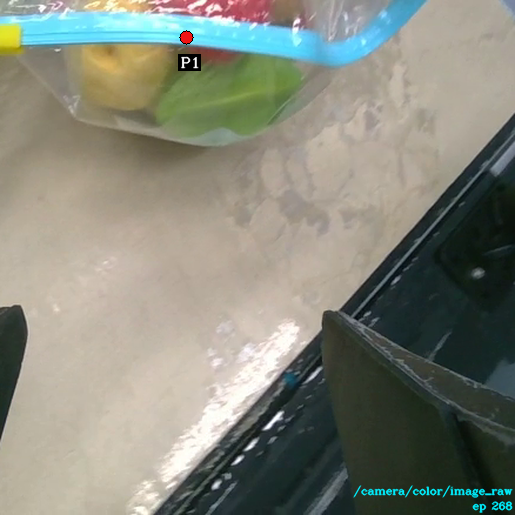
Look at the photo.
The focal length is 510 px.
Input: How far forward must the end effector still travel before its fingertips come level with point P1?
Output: 12.2 centimeters
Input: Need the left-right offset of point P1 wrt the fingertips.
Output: right 0.3 centimeters
